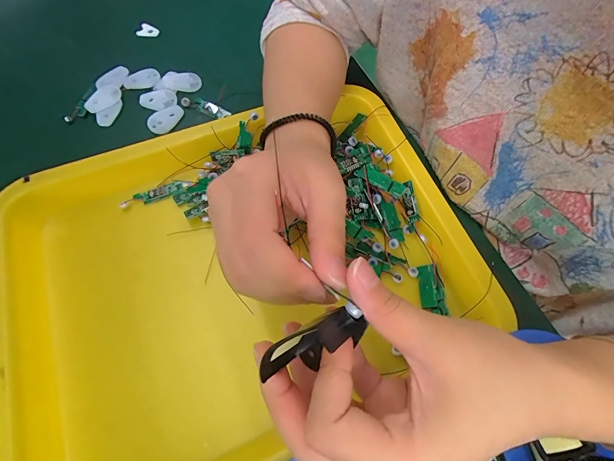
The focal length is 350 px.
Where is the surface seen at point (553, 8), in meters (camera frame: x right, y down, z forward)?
(0.129, -0.116, 0.171)

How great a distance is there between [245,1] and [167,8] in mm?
114

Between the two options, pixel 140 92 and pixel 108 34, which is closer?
pixel 140 92

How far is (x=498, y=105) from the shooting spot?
8.73 inches

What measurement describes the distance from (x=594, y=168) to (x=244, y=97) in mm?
284

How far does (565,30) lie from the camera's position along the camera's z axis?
0.564 feet

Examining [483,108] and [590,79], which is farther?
[483,108]

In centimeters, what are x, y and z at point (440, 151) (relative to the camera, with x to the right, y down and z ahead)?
(11.0, -6.5, 27.8)

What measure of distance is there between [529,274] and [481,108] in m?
0.16

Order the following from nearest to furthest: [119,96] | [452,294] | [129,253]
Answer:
[452,294], [129,253], [119,96]

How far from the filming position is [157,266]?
287 millimetres

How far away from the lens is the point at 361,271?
0.482 feet

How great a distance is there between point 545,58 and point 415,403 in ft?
0.64

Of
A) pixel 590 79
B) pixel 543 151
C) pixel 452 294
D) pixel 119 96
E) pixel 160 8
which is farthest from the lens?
pixel 160 8

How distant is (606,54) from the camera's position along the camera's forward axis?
6.41 inches

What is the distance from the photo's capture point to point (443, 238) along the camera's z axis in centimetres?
26.9

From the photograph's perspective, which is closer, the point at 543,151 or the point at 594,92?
the point at 594,92

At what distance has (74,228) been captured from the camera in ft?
0.95

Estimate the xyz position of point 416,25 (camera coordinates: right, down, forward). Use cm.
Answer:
(8.3, -15.4, 25.1)

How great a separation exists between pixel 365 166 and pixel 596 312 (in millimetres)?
209

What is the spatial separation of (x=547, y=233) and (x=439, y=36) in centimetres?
15.9

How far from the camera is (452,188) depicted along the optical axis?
291 millimetres

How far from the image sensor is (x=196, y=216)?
0.959 feet
